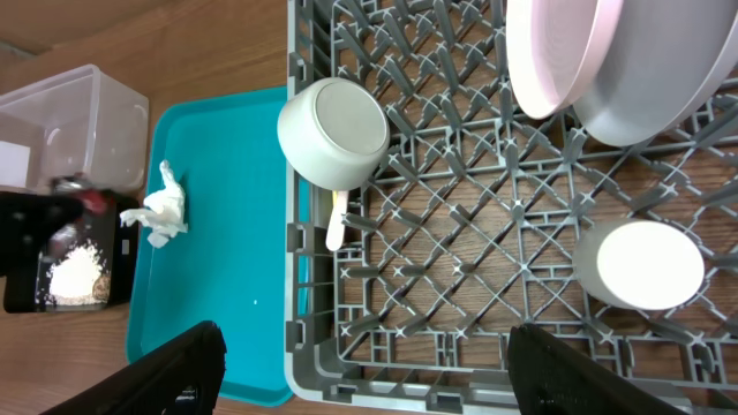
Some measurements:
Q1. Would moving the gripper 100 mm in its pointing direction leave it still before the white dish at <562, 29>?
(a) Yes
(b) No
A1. a

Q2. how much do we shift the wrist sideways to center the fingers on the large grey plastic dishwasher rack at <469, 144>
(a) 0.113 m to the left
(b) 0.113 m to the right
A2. b

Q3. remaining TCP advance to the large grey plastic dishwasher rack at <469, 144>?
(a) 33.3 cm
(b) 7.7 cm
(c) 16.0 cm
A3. a

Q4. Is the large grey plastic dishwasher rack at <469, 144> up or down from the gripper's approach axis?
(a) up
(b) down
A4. b

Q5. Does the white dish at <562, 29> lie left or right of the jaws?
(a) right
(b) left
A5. a

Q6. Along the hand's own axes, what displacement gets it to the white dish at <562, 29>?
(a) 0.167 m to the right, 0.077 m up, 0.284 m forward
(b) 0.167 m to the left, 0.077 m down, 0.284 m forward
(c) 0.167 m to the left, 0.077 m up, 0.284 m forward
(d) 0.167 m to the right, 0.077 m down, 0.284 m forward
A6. a

